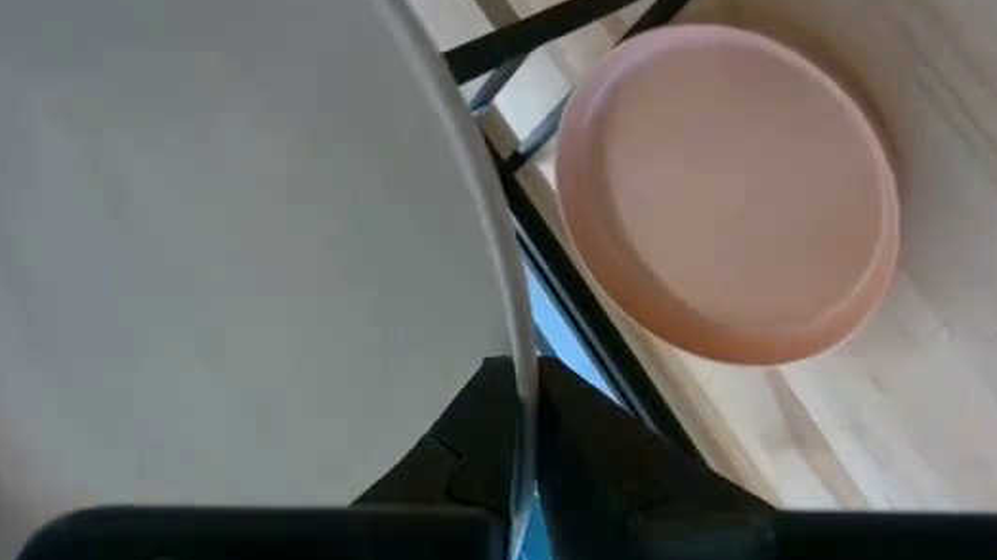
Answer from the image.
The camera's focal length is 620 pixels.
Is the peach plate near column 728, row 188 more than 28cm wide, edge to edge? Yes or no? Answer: no
